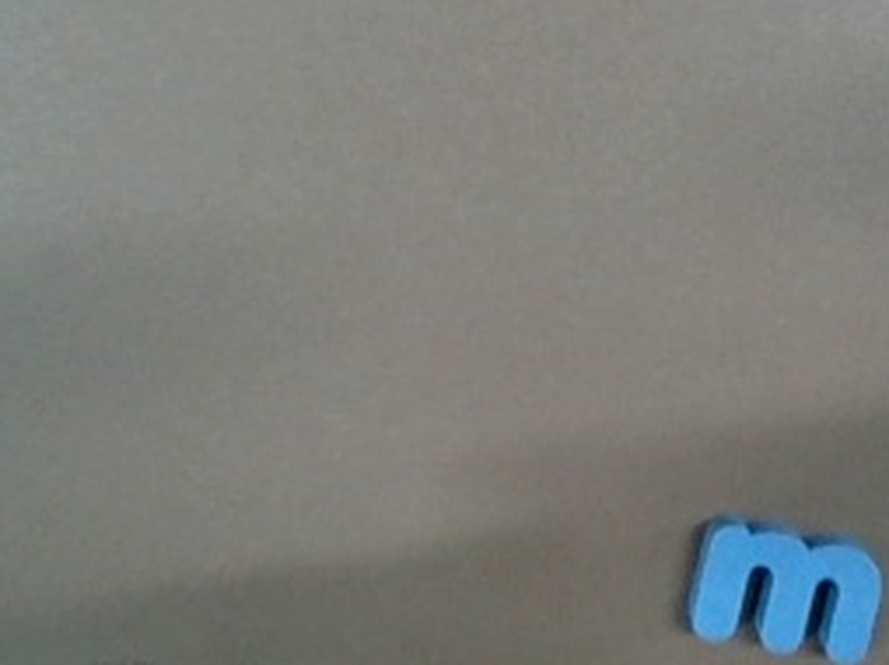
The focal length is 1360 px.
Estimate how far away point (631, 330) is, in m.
0.270
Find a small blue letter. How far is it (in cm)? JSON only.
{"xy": [813, 586], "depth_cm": 26.9}
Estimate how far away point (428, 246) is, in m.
0.265
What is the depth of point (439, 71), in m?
0.263
